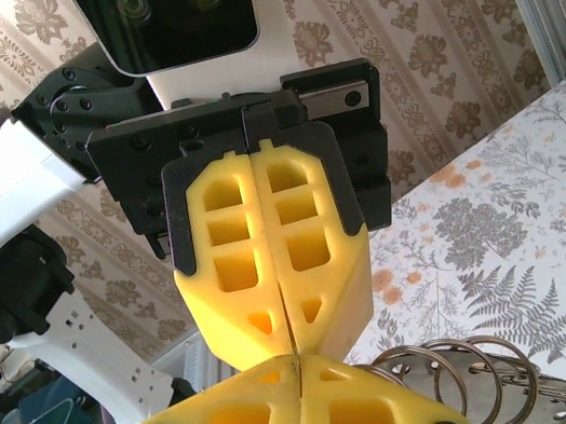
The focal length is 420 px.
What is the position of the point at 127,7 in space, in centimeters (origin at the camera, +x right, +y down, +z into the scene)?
(-3.8, -5.1, 10.5)

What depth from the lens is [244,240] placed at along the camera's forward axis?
0.110 meters

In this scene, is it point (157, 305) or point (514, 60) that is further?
point (157, 305)

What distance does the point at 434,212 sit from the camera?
0.648 meters

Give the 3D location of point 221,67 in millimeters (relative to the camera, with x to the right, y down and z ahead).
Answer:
(-20, -47, 138)

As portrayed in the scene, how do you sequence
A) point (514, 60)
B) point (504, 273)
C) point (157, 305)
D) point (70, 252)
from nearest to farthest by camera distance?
point (504, 273) < point (514, 60) < point (70, 252) < point (157, 305)

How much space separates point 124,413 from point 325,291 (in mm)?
476

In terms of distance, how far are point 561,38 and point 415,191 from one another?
338mm

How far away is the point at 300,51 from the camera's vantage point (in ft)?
2.170

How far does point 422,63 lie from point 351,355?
47.9 centimetres

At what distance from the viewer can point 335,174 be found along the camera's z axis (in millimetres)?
117

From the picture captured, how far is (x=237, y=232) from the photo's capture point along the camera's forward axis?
0.114 m

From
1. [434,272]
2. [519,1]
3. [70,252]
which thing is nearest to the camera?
[434,272]

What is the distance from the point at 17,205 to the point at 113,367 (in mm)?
252

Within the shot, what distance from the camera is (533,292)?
45.4 cm

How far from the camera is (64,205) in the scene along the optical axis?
2.405 feet

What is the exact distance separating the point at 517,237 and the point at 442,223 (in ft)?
0.392

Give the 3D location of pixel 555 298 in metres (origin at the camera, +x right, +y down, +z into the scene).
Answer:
(0.288, 0.091, 0.433)

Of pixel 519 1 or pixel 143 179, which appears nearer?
pixel 143 179

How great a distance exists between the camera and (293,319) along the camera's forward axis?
98 mm

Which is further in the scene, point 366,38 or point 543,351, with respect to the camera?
point 366,38

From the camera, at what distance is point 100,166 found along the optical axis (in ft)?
0.455

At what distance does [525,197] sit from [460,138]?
9.47 inches
